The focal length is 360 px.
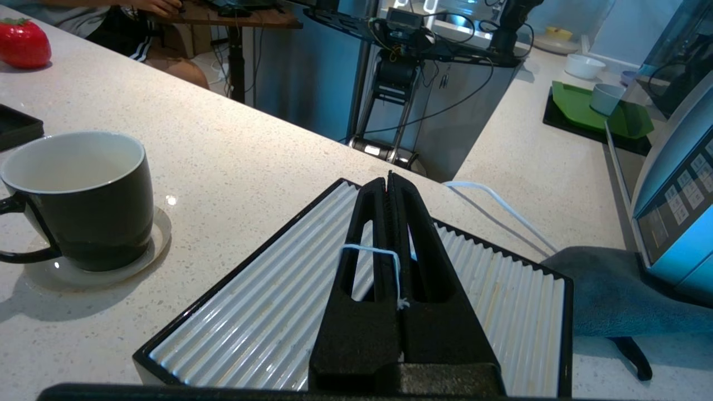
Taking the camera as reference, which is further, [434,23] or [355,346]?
[434,23]

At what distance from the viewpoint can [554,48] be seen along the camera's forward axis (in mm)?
1273

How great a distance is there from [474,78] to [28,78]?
127.3cm

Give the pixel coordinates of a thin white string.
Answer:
(370, 252)

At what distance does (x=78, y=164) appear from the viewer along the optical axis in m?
0.292

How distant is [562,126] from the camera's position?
724 mm

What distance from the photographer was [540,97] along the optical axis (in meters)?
0.853

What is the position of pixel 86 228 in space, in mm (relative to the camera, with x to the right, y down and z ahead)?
(-198, 21, 260)

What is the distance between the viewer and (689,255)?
1.110 feet

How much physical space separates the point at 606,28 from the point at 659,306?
3.989 ft

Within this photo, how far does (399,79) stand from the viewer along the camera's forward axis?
122.6 centimetres

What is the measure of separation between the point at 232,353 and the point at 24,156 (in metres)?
0.271

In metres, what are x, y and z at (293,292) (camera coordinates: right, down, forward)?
(-0.024, 0.035, 0.136)

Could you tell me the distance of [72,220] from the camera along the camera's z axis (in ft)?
0.823

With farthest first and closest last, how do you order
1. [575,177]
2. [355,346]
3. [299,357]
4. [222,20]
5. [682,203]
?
[222,20] → [575,177] → [682,203] → [299,357] → [355,346]

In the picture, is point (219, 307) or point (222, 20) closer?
point (219, 307)

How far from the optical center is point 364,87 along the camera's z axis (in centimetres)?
163.7

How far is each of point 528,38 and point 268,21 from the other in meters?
0.903
